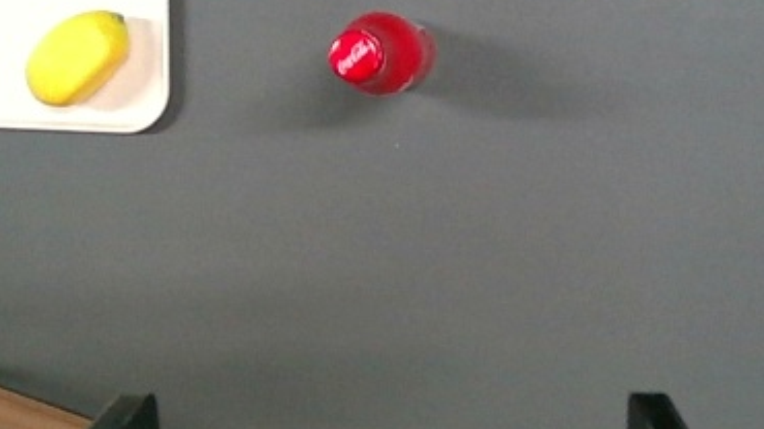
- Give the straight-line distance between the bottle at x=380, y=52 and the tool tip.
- ~30.8 centimeters
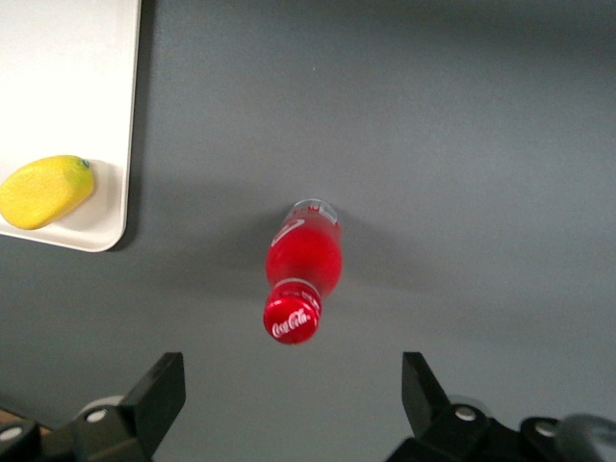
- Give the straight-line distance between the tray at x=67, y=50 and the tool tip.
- ~33.1 centimeters
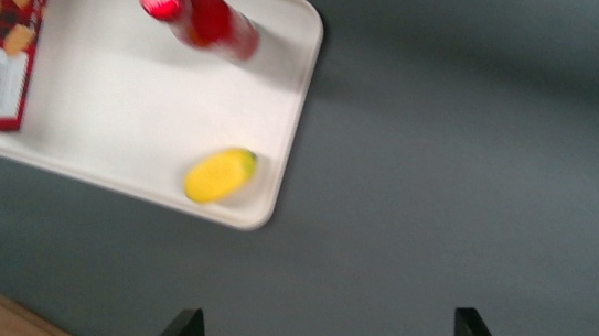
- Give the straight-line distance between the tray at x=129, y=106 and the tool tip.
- ~43.0 centimeters
